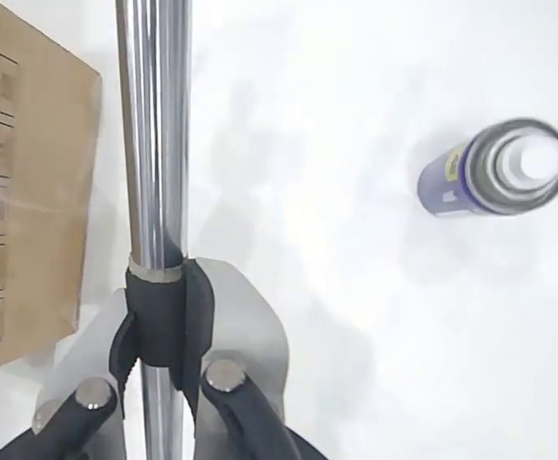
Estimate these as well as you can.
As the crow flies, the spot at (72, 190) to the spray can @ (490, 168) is 273 mm.
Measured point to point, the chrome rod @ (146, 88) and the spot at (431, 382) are 303 mm apart.
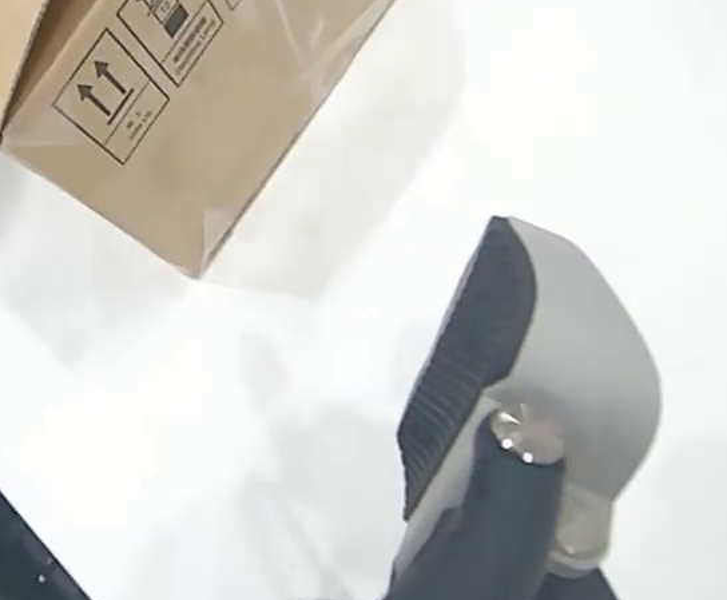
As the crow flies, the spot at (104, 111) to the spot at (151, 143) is 33 mm.
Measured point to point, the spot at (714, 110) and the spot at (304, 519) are 249 mm apart.
